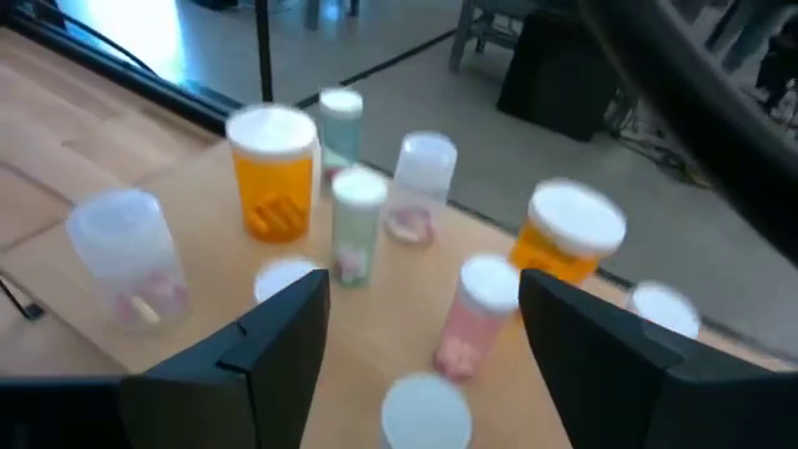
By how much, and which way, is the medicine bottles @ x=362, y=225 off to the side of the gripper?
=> left 2.7 cm
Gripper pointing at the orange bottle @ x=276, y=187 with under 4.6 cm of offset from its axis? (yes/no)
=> no
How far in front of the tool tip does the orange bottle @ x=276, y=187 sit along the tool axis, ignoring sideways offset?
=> 11.2 cm
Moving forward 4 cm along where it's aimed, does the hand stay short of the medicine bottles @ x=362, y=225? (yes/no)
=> yes
